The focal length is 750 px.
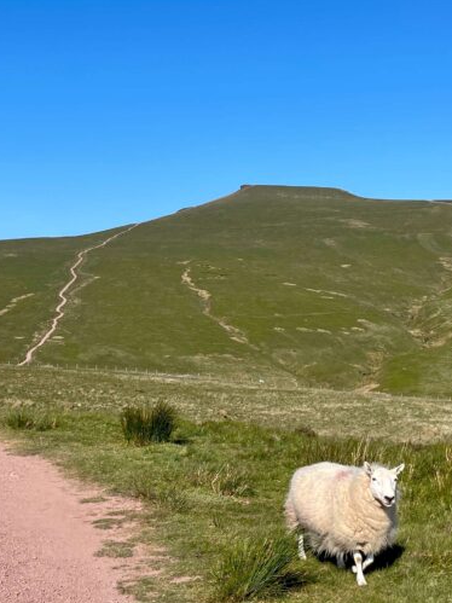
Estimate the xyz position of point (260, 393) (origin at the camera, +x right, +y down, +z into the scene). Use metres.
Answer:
(2.43, 6.63, 54.60)

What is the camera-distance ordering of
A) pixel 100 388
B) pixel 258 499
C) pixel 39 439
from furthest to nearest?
pixel 100 388 → pixel 39 439 → pixel 258 499

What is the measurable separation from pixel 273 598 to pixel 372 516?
2.29 meters

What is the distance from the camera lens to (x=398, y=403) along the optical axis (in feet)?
178

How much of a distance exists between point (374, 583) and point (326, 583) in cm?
75

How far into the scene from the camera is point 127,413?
2646cm

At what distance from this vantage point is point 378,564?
1336 centimetres

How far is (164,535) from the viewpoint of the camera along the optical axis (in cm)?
1514

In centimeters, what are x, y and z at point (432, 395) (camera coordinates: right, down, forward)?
(2126, 977, 7933)

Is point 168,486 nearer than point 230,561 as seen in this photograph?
No

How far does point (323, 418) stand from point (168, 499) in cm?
2332

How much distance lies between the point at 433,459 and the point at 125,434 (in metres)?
10.4

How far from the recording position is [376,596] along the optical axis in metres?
11.8

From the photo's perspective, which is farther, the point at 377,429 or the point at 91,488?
the point at 377,429

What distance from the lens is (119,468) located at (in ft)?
70.7

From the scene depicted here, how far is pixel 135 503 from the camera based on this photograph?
17.9 m

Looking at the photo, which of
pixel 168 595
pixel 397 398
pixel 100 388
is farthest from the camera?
pixel 397 398

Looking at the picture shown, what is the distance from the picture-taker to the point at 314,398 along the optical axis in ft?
177

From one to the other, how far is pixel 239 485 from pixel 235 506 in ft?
6.93

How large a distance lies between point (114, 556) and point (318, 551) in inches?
147

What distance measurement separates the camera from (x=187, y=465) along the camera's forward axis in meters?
22.0

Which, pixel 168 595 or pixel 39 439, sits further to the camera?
pixel 39 439

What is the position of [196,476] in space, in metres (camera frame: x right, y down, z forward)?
(-0.81, 4.67, 20.32)
